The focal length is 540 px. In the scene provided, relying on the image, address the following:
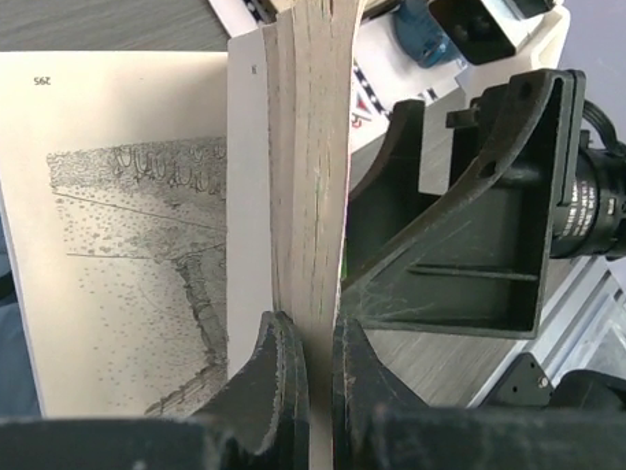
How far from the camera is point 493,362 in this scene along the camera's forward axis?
1.765 feet

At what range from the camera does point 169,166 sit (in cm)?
20.2

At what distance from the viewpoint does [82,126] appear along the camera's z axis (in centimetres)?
19.2

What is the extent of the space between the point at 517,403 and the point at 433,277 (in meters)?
0.391

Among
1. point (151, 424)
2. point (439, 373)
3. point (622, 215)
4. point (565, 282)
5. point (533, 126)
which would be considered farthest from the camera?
point (565, 282)

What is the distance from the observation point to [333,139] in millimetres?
120

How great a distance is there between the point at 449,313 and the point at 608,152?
12.7cm

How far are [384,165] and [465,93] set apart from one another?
394 mm

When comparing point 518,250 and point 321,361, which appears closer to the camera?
point 321,361

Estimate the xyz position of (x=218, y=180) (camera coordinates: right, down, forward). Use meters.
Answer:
(-0.036, -0.021, 0.207)

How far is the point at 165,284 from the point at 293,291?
80 mm

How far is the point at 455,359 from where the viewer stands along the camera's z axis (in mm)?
515

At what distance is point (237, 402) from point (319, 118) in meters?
0.067

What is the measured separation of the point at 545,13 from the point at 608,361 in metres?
0.527

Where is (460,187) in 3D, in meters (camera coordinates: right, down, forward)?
(0.056, -0.018, 0.204)

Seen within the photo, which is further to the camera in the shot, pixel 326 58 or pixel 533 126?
pixel 533 126

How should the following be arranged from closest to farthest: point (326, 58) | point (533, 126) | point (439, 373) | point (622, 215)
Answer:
point (326, 58) → point (533, 126) → point (622, 215) → point (439, 373)

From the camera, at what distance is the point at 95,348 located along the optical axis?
0.618 ft

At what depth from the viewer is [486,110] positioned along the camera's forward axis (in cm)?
24.2

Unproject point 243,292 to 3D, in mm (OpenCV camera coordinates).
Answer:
(-21, 18, 166)

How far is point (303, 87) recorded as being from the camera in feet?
0.416

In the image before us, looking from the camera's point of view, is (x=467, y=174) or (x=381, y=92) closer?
(x=467, y=174)

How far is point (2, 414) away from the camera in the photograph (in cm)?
26.5
